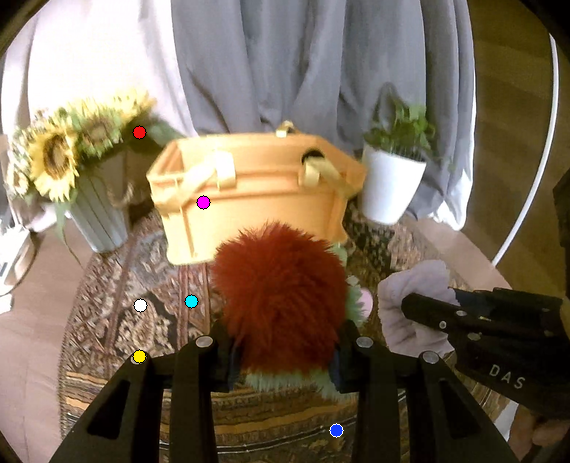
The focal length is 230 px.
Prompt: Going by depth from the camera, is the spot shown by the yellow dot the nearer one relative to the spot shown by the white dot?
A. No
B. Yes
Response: B. Yes

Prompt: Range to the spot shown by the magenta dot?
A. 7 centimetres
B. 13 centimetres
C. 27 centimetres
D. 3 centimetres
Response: C. 27 centimetres

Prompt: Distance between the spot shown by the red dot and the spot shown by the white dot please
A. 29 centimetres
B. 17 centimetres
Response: A. 29 centimetres

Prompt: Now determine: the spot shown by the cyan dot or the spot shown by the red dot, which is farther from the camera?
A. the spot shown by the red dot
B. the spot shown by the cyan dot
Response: A. the spot shown by the red dot

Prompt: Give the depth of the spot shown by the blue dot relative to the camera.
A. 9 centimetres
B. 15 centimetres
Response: B. 15 centimetres

